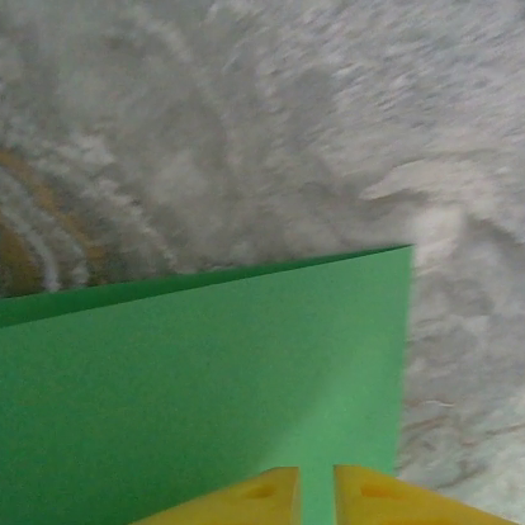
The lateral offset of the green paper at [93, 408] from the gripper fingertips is 36mm left.
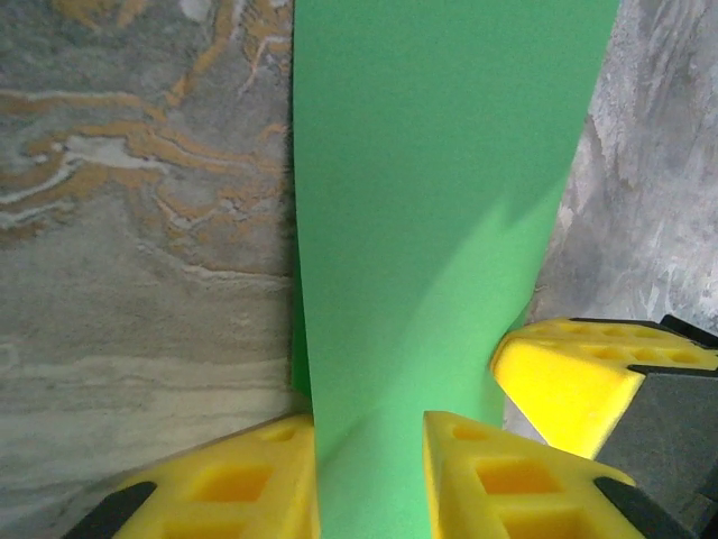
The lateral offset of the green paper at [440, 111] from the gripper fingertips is 14mm right.
